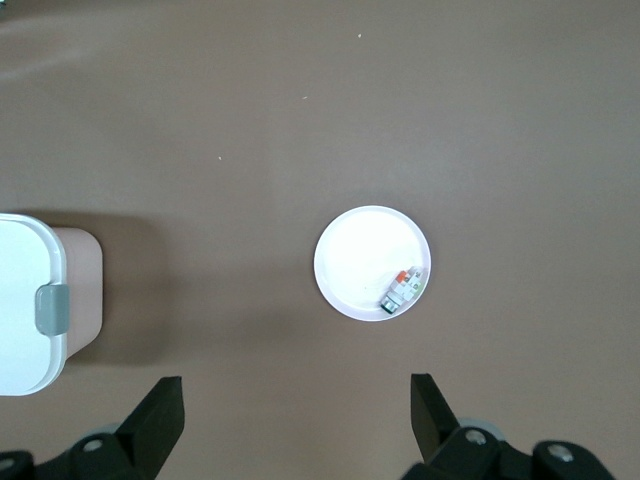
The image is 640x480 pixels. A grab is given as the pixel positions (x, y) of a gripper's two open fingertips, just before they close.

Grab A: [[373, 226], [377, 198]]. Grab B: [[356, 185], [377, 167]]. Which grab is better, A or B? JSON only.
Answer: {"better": "A", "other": "misses"}

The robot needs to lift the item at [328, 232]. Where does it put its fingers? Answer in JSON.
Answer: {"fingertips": [[399, 240], [421, 223]]}

